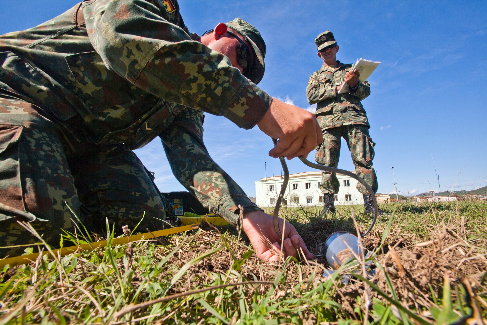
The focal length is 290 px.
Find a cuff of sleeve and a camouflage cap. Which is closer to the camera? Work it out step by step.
Cuff of sleeve: at (248, 106), depth ≈ 61.3 cm
Camouflage cap: at (254, 45), depth ≈ 101.2 cm
Compare the depths: 61.3 < 101.2
Closer to the camera: cuff of sleeve
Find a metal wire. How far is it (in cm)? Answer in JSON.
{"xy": [323, 169], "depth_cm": 61.0}
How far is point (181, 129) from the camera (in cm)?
96.8
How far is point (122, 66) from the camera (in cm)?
60.8
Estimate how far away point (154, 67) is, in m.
0.592
